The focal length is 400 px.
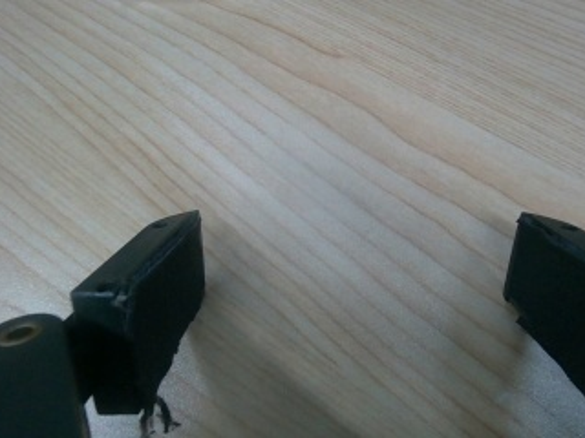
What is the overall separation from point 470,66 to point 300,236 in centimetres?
9.5

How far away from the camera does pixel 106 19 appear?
0.17 meters

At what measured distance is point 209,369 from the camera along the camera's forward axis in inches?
4.19

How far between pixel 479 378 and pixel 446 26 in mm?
134

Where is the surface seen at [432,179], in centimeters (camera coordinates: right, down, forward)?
(4.6, -1.3, 12.7)

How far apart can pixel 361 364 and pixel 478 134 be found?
0.286 ft

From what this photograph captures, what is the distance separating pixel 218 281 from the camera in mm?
116

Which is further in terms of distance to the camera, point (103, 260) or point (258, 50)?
point (258, 50)

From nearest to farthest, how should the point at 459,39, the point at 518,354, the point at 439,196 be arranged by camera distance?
the point at 518,354 < the point at 439,196 < the point at 459,39

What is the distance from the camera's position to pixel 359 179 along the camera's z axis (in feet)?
0.42

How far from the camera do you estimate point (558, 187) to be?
12.3cm

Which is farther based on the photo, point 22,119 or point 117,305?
point 22,119

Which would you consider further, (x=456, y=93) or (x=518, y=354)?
(x=456, y=93)

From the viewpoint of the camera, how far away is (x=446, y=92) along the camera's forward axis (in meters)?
0.14

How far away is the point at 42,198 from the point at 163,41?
0.07m

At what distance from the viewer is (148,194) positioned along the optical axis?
13.0 centimetres

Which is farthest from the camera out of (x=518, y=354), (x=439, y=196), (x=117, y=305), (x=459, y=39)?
(x=459, y=39)

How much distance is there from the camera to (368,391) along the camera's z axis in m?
0.10

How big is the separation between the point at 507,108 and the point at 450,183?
0.04m

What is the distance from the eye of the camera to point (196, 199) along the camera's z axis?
0.421 feet

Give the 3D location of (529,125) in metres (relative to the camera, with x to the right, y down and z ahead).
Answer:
(0.083, -0.033, 0.134)

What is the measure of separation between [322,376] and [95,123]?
11.5 centimetres

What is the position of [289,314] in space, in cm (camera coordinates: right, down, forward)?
(-0.1, 2.7, 11.1)
